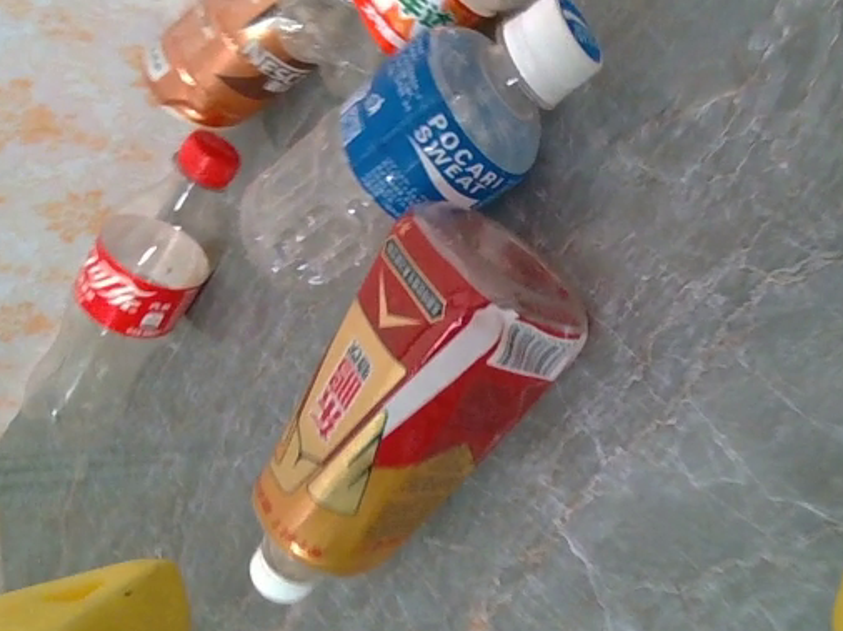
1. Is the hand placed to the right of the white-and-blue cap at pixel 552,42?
no
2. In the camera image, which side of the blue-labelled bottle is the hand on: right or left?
right
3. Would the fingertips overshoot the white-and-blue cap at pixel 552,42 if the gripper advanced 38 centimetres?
yes
